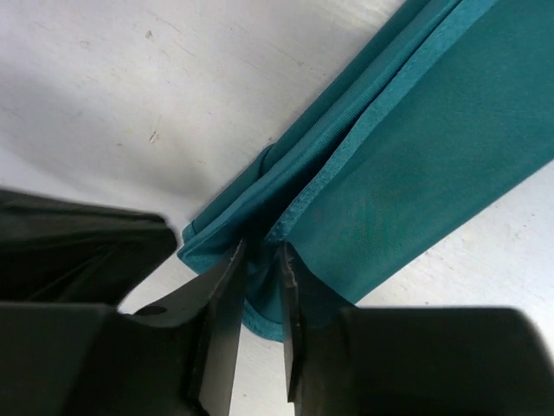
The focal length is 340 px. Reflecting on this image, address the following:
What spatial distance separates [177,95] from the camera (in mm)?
155

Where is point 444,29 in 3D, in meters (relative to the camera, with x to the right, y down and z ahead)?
(0.056, -0.061, 0.112)

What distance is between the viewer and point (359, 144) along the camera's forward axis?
0.13 m

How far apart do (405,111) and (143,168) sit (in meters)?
0.13

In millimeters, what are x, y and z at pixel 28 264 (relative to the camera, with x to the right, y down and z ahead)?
(-70, 15, 95)

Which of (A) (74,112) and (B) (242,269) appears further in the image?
(A) (74,112)

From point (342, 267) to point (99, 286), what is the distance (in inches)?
4.18

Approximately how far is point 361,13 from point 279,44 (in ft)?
0.11

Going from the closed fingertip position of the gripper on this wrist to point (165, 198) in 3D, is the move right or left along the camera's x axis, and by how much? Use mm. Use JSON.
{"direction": "left", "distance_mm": 52}

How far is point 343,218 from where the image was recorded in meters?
0.16

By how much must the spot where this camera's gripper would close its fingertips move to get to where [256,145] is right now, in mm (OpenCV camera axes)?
(-3, -48, 9)

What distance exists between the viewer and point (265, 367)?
0.21 meters

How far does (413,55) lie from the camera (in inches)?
4.57

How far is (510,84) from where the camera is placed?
0.413ft

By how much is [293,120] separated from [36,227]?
0.342ft

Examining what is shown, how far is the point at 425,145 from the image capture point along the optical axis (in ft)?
0.46

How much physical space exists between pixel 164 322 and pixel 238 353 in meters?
0.16

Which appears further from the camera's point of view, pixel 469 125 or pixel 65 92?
pixel 65 92

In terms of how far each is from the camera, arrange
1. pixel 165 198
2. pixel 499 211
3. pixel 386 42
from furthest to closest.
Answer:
1. pixel 165 198
2. pixel 499 211
3. pixel 386 42

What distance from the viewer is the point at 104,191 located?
18.2cm

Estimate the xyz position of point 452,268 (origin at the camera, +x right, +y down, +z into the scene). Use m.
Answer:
(0.086, 0.027, 0.166)

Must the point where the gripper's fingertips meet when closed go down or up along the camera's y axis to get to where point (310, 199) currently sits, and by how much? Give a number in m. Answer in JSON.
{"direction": "up", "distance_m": 0.022}

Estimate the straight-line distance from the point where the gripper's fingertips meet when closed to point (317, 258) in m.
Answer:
0.03

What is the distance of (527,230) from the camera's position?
15.3 centimetres

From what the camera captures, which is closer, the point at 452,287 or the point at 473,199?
the point at 473,199

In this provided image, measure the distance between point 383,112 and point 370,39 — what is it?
0.03 meters

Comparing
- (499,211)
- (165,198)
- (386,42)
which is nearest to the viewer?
(386,42)
